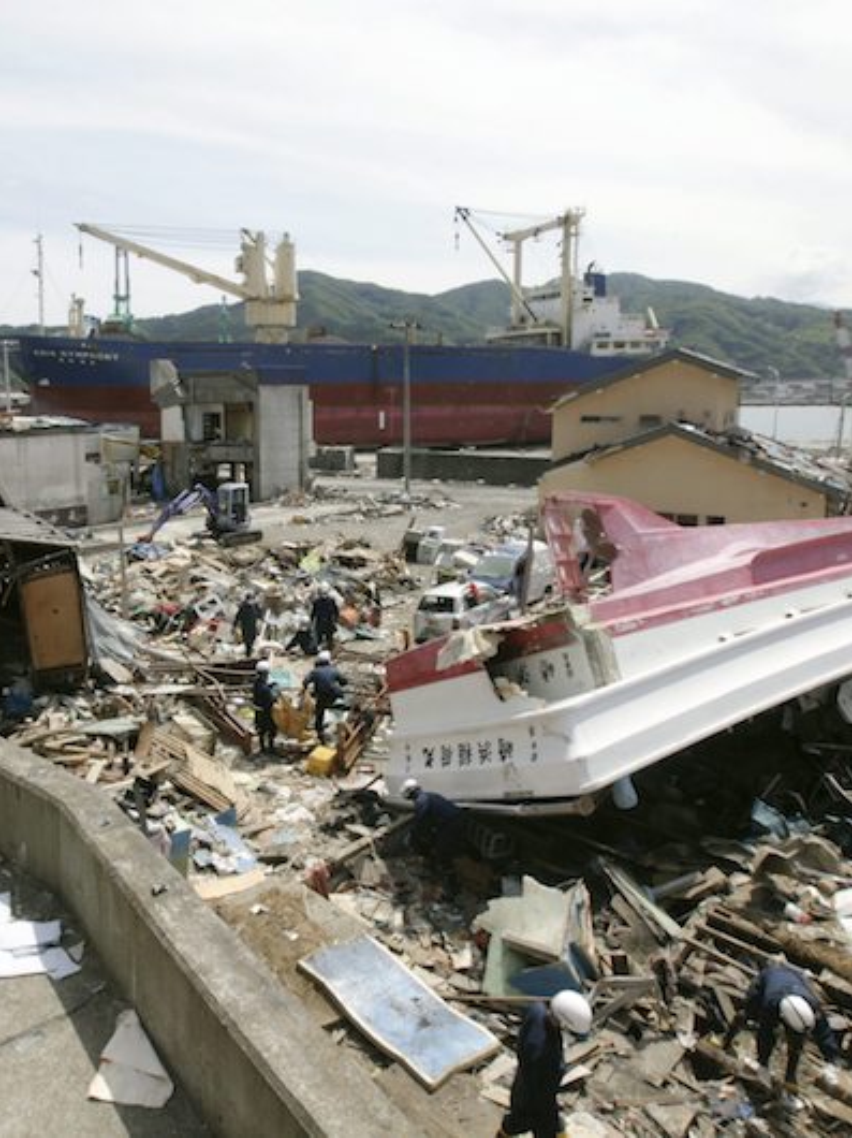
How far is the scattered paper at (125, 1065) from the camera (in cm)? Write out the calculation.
Edge pixels: (130, 1010), (130, 1107)
Actual size: about 34.0 cm
Apparent size = 1107 - 1010 = 97 px
Focal length: about 860 px
Distance = focal length * actual size / apparent size = 860 * 34.0 / 97 = 301.4 cm
